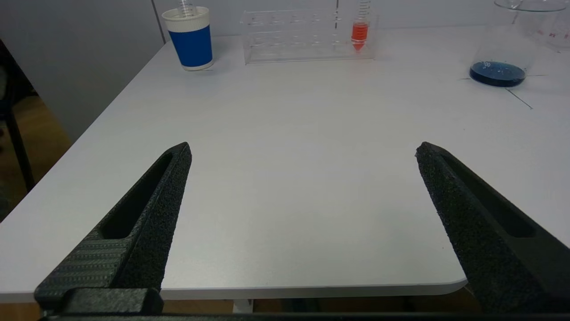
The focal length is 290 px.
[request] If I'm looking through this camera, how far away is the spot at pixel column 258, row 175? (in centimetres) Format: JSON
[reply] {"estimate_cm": 31.1}
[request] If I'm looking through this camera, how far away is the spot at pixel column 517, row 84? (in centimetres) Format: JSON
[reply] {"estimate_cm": 42.1}
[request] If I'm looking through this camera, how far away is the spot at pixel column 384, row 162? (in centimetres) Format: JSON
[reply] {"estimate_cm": 31.5}
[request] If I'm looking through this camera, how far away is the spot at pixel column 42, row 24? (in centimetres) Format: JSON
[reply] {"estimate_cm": 71.0}
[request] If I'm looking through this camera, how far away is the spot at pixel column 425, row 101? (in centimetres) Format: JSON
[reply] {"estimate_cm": 40.3}
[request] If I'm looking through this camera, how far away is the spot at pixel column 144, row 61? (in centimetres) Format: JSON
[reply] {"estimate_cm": 76.7}
